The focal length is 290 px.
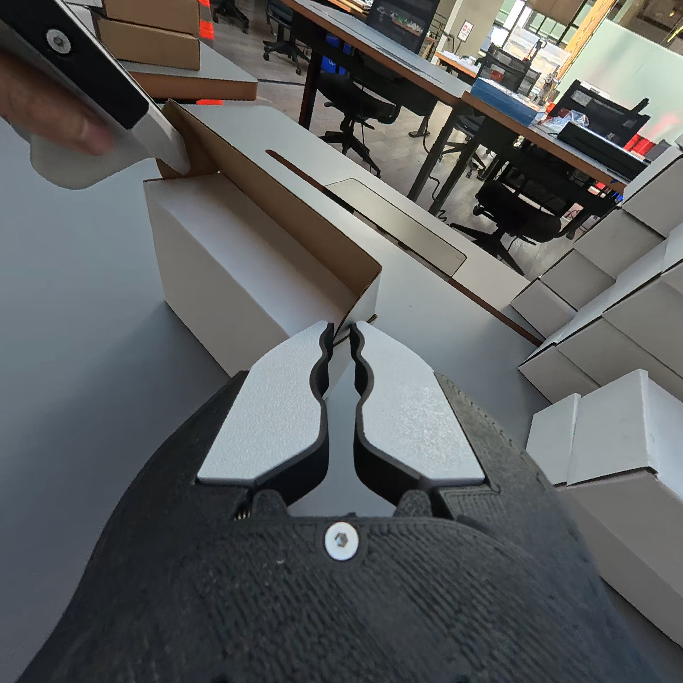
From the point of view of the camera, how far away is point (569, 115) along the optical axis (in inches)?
59.48

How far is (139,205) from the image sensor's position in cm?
30.6

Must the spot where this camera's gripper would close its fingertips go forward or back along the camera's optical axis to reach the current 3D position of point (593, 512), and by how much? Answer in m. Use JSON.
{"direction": "forward", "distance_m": 0.047}

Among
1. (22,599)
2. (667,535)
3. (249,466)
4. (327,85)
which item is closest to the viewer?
(249,466)

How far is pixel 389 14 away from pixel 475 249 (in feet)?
8.142

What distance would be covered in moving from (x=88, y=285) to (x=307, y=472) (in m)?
0.266

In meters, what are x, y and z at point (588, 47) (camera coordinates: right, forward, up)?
(3.952, 4.584, 4.704)

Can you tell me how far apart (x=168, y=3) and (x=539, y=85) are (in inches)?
210.74

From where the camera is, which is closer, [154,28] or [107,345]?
[107,345]

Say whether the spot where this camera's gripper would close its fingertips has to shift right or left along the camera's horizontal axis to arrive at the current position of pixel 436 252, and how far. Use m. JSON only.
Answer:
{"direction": "right", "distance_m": 0.156}

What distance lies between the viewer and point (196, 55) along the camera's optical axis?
501 millimetres

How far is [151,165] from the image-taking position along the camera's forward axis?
353mm

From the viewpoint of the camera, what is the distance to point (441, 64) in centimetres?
320.4

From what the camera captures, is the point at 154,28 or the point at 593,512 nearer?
the point at 593,512

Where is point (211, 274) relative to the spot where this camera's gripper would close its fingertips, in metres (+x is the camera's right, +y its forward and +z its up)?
(-0.074, 0.017, 0.030)

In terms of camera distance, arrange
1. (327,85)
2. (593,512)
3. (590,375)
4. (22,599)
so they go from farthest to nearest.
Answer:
1. (327,85)
2. (590,375)
3. (593,512)
4. (22,599)

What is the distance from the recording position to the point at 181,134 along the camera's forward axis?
0.164 meters

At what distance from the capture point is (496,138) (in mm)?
1323

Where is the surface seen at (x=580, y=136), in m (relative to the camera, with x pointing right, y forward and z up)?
(1.050, 1.258, 0.900)

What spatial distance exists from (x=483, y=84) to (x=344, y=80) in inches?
49.68

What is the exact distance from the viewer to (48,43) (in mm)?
90

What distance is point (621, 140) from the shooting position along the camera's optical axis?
5.203ft

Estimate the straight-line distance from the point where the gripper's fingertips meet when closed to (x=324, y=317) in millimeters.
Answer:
12

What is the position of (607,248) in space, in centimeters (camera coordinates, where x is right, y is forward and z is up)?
(30.7, 33.1, 10.7)

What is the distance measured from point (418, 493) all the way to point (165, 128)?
0.623 ft

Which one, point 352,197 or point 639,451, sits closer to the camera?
point 639,451

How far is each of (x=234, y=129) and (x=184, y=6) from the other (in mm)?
187
